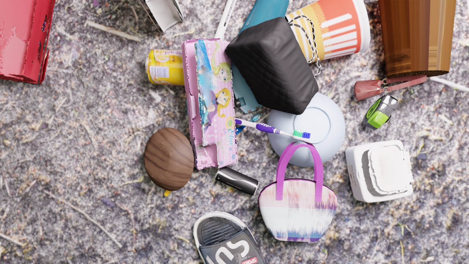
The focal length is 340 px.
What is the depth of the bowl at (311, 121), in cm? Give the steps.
Edge pixels: (267, 133), (345, 133)
True size ≈ 14.4 cm
Size in the image = 345 − 267 = 78 px
Depth = focal length × true size / size in the image = 340 × 14.4 / 78 = 62.8 cm
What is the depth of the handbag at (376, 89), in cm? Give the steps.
Edge pixels: (354, 91), (427, 79)
True size ≈ 13.4 cm
Size in the image = √((427 − 354)² + (91 − 79)²) = 74 px
Depth = focal length × true size / size in the image = 340 × 13.4 / 74 = 61.6 cm
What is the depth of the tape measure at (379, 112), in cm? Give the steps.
Edge pixels: (391, 95), (370, 128)
True size ≈ 7.2 cm
Size in the image = √((391 − 370)² + (128 − 95)²) = 39 px
Depth = focal length × true size / size in the image = 340 × 7.2 / 39 = 62.8 cm
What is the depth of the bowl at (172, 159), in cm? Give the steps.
Edge pixels: (170, 127), (170, 190)
True size ≈ 11.6 cm
Size in the image = 190 − 127 = 63 px
Depth = focal length × true size / size in the image = 340 × 11.6 / 63 = 62.6 cm
